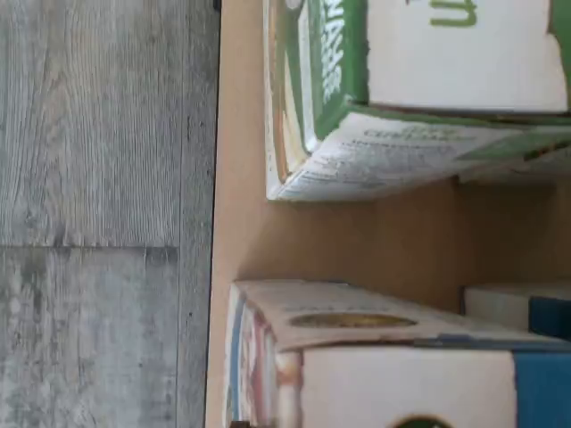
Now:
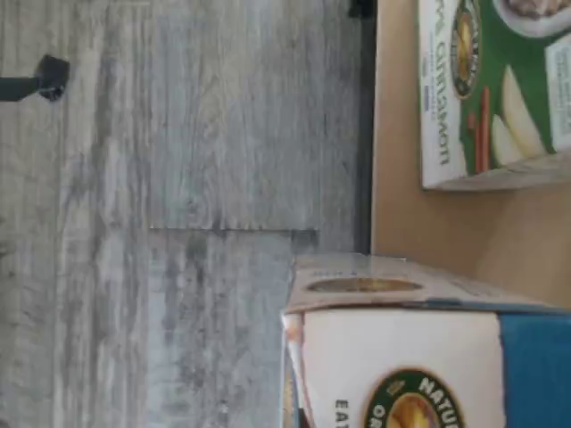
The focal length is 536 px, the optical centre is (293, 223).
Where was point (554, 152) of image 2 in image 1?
[310, 153]
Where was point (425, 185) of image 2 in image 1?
[267, 196]
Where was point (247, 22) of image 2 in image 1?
[101, 14]
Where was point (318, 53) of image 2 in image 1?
[181, 50]
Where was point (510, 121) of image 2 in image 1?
[288, 117]
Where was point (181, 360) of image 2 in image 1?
[13, 397]
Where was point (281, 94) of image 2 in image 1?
[138, 94]
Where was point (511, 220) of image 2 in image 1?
[369, 237]
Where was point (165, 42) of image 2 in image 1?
[6, 34]
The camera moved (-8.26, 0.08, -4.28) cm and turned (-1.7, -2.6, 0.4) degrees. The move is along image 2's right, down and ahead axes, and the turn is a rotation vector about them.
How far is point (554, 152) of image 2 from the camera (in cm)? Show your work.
Same point in image 1: (310, 153)
Lens distortion: small
With the camera's turn undone = (310, 153) rotated by (1.7, 2.6, -0.4) degrees = (334, 136)
Disparity in x = 334 - 554 = -220 px
Pixels from centre = 334 - 293 = 41 px
Depth = (focal length * move right - pixels from centre * move ahead) / disparity = (536 * (-8.26) - 41 * (-4.28)) / (-220) = (-4427.36 - (-175.48)) / (-220) = -4251.88 / (-220) = 19.3 cm
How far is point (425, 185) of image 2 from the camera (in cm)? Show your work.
Same point in image 1: (267, 196)
Lens distortion: small
With the camera's turn undone = (267, 196) rotated by (1.7, 2.6, -0.4) degrees = (291, 180)
Disparity in x = 291 - 425 = -134 px
Pixels from centre = 291 - 293 = -2 px
Depth = (focal length * move right - pixels from centre * move ahead) / disparity = (536 * (-8.26) - (-2) * (-4.28)) / (-134) = (-4427.36 - 8.56) / (-134) = -4435.92 / (-134) = 33.1 cm
